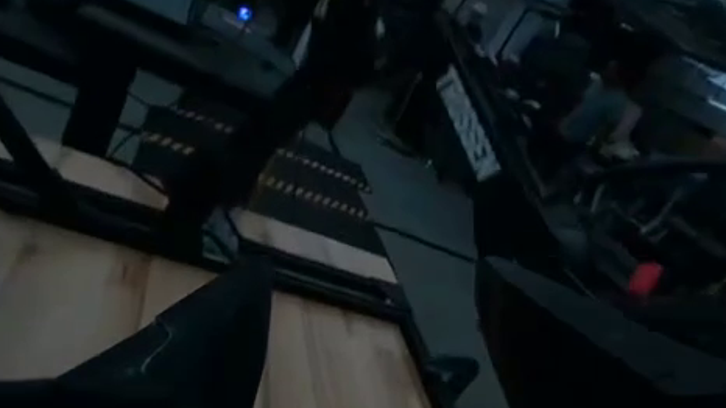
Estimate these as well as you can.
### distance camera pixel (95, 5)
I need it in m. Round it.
0.84m

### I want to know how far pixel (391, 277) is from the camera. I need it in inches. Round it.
36in

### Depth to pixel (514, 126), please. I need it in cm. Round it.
38cm

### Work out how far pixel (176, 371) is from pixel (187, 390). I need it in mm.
3mm

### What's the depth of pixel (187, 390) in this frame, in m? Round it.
0.06m

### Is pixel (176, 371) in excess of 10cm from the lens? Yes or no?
No

